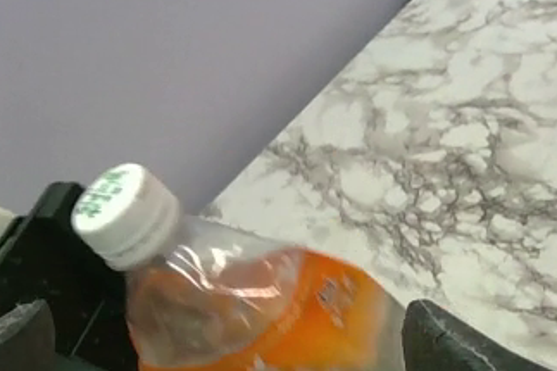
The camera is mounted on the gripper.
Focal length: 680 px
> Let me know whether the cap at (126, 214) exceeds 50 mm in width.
No
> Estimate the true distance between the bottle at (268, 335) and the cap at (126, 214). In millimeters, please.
Looks like 60 mm.
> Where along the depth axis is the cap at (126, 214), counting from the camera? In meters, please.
Maybe 0.209 m.
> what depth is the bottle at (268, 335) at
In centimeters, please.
22.2 cm.
